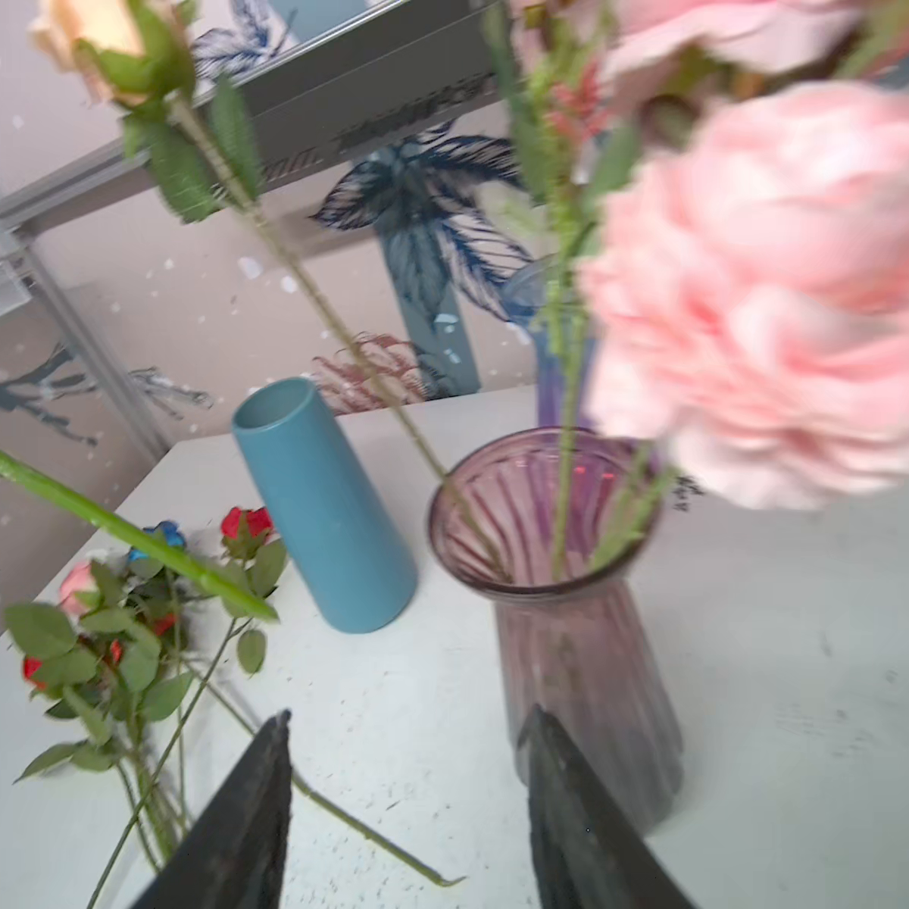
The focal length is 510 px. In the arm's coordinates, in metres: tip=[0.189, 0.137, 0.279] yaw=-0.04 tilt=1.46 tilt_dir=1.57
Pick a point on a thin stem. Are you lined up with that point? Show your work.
Thin stem: at (324, 803)
Going straight down, the gripper lands: below the picture
Error right in the picture ≈ -0.159 m
Error up in the picture ≈ 0.125 m
Picture right, in the arm's axes = (cos(yaw), sin(yaw)) = (cos(-0.04), sin(-0.04)) = (0.999, -0.040)
Picture up, in the arm's axes = (-sin(yaw), cos(yaw)) = (0.040, 0.999)
Move = error right * picture right + error up * picture up = -0.159 * (0.999, -0.040) + 0.125 * (0.040, 0.999) = (-0.154, 0.131) m
New position = tip + move = (0.189, 0.137) + (-0.154, 0.131) = (0.035, 0.268) m
Distance to move = sqrt((-0.154)^2 + 0.131^2) = 0.202 m
Lined up (within 0.02 m)? 0.202 >= 0.02, so no
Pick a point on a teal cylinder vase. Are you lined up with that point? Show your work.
Teal cylinder vase: at (329, 516)
Going straight down, the gripper lands: below the picture
Error right in the picture ≈ -0.111 m
Error up in the picture ≈ 0.256 m
Picture right, in the arm's axes = (cos(yaw), sin(yaw)) = (cos(-0.04), sin(-0.04)) = (0.999, -0.040)
Picture up, in the arm's axes = (-sin(yaw), cos(yaw)) = (0.040, 0.999)
Move = error right * picture right + error up * picture up = -0.111 * (0.999, -0.040) + 0.256 * (0.040, 0.999) = (-0.101, 0.260) m
New position = tip + move = (0.189, 0.137) + (-0.101, 0.260) = (0.088, 0.397) m
Distance to move = sqrt((-0.101)^2 + 0.260^2) = 0.279 m
Lined up (within 0.02 m)? 0.279 >= 0.02, so no
